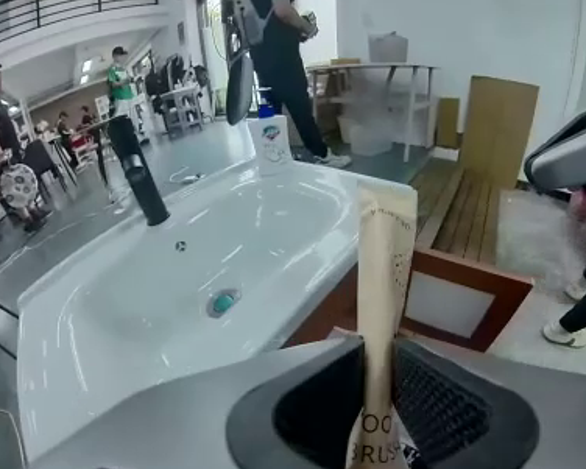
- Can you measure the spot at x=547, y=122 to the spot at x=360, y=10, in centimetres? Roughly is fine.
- 211 cm.
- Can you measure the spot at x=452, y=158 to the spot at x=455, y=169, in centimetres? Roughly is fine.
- 26 cm.
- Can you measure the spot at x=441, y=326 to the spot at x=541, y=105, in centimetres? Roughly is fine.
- 218 cm.
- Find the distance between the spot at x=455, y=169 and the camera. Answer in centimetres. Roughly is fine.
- 167 cm.
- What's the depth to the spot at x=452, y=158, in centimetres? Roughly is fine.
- 184 cm.
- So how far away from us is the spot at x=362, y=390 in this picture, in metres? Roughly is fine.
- 0.10 m.
